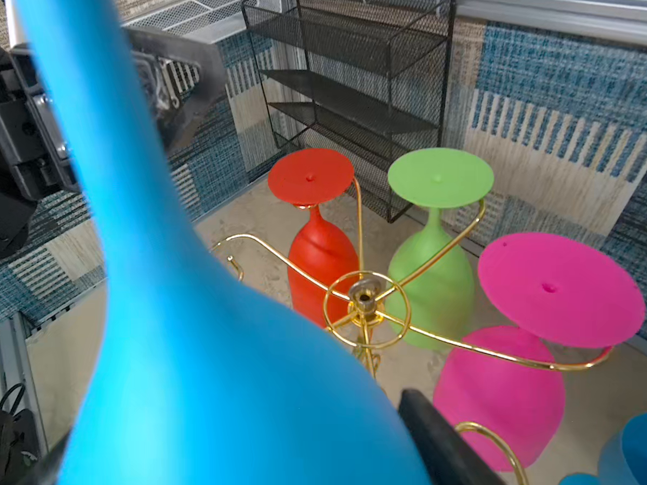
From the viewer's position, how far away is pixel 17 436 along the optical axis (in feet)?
1.654

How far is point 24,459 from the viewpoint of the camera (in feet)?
1.479

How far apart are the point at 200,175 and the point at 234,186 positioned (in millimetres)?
109

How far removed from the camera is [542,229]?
0.631m

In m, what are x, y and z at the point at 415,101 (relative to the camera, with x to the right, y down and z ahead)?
(0.144, -0.218, 0.612)

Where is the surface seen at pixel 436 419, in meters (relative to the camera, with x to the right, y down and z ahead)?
(0.025, 0.038, 0.095)

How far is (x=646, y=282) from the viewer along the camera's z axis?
1.863 ft

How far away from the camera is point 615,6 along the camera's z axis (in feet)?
1.220

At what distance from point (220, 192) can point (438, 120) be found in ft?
1.727

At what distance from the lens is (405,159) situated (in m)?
0.326

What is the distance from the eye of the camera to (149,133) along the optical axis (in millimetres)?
48

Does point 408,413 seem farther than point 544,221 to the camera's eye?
No

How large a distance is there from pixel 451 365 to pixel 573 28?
341 mm

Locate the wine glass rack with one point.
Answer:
[364,303]

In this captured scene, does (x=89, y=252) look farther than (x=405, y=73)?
Yes

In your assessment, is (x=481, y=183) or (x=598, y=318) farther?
(x=481, y=183)

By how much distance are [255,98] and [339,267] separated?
59.5 centimetres

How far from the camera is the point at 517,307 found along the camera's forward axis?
0.228 metres
